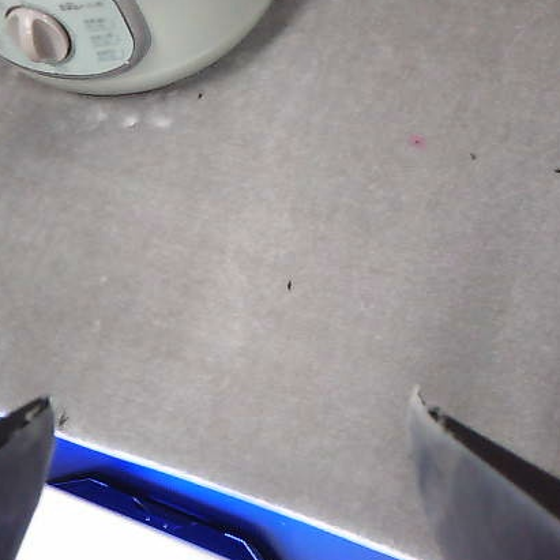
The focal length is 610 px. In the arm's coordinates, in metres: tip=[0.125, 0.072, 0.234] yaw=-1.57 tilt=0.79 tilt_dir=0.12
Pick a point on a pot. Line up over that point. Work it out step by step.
Pot: pixel (135, 32)
Going straight down, the gripper lands at: (287, 506)
Gap right in the image: about -0.080 m
Gap up in the image: about 0.262 m
Image right, in the arm's axes = (cos(yaw), sin(yaw)) = (cos(-1.57), sin(-1.57)) = (0.001, -1.000)
Image up, in the arm's axes = (-sin(yaw), cos(yaw)) = (1.000, 0.001)
Move = gap right * image right + gap up * image up = -0.080 * (0.001, -1.000) + 0.262 * (1.000, 0.001) = (0.262, 0.080) m
Goal = tip + move = (0.125, 0.072) + (0.262, 0.080) = (0.387, 0.152) m
Length of the move = sqrt(0.262^2 + 0.080^2) = 0.274 m
Lined up already (within 0.02 m)? 0.274 >= 0.02, so no
